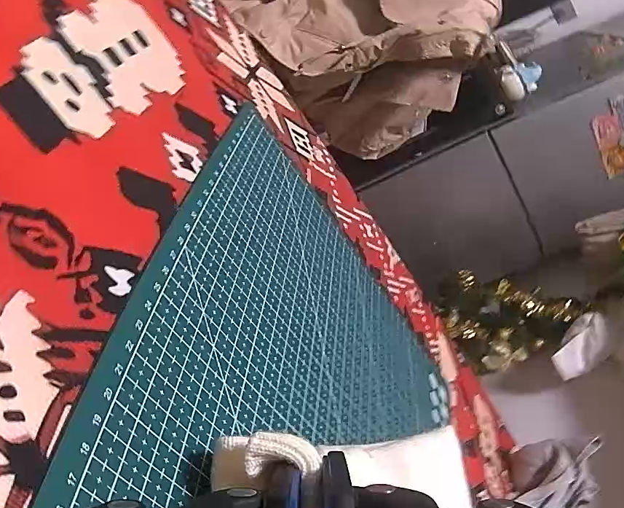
### Any dark green gridded cutting mat in view? Answer yes or no.
Yes.

